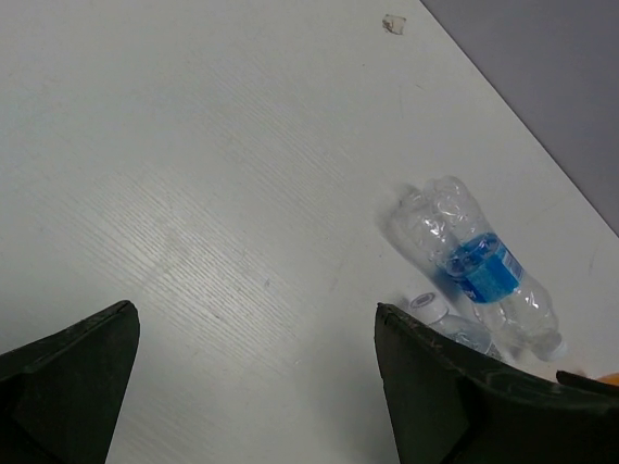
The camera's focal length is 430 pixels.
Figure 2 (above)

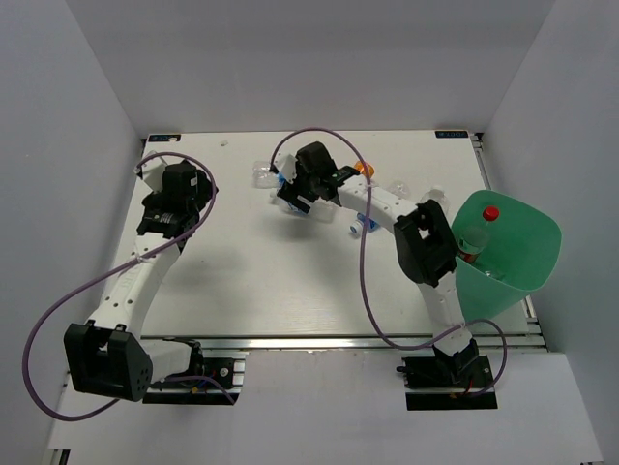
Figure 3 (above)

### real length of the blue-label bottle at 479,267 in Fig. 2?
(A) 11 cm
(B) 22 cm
B

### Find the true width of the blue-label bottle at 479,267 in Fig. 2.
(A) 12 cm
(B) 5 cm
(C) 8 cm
B

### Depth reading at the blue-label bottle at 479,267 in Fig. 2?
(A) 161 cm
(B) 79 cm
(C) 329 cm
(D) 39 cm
D

